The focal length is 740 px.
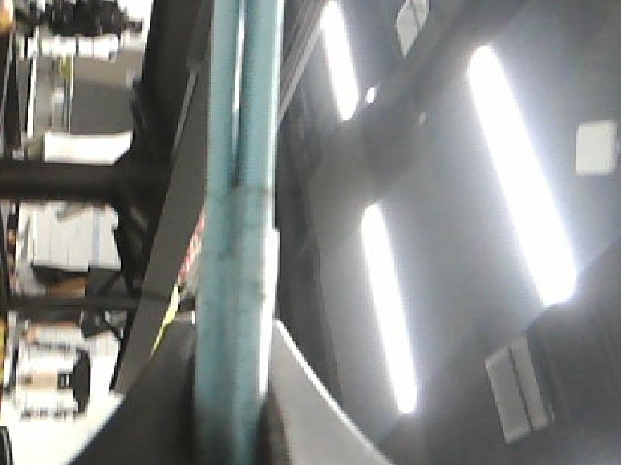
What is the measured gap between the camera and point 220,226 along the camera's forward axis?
0.104m

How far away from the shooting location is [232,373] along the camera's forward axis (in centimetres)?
9.9

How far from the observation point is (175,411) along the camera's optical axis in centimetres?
9.1

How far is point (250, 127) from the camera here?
10.9 centimetres

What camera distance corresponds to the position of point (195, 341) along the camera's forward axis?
0.352ft

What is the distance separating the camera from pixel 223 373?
99mm

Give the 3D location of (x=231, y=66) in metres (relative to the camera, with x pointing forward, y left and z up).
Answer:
(0.106, 0.011, 0.024)

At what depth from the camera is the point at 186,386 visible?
98 mm

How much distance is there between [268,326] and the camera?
0.106 meters

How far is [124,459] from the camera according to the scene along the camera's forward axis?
7.9 centimetres

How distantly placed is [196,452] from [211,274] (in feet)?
0.077

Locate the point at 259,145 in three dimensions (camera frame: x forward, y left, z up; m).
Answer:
(0.108, 0.007, 0.013)

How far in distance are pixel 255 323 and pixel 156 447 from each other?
25 mm

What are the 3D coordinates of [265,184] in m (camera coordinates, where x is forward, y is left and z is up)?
(0.108, 0.007, 0.007)
